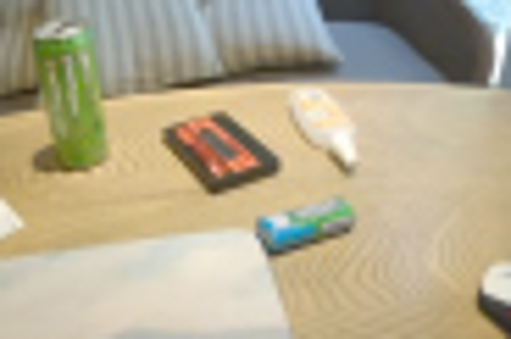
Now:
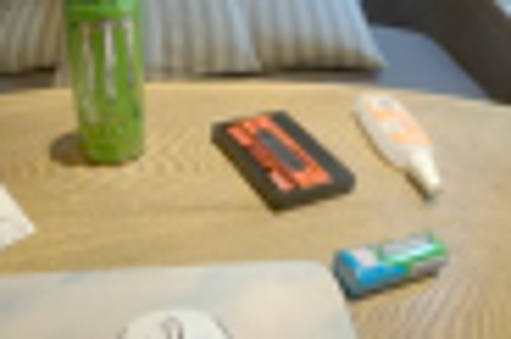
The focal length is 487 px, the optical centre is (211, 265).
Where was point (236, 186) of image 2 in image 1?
[181, 176]
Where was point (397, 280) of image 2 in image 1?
[311, 237]
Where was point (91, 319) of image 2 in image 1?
[68, 285]
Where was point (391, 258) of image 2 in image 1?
[303, 219]
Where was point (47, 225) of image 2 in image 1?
[33, 220]
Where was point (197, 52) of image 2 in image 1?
[165, 64]
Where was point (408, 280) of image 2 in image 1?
[322, 237]
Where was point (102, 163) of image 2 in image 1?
[75, 169]
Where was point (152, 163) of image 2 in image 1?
[115, 165]
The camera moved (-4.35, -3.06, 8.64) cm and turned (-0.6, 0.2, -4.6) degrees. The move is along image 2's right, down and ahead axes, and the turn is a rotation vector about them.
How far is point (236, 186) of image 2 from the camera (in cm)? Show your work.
Match in image 1: (181, 176)
Lens distortion: small
Corrected for the turn = (181, 176) rotated by (0.6, -0.2, 4.6) degrees = (187, 169)
Disparity in x = 187 - 236 = -49 px
Pixels from centre = 187 - 211 = -24 px
Depth = (focal length * move right - pixels from centre * move ahead) / disparity = (487 * (-4.35) - (-24) * 8.64) / (-49) = (-2118.45 - (-207.36)) / (-49) = -1911.09 / (-49) = 39.0 cm
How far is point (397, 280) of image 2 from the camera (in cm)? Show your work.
Match in image 1: (311, 237)
Lens distortion: too large to triangulate
Depth by eye ≈ 31.6 cm
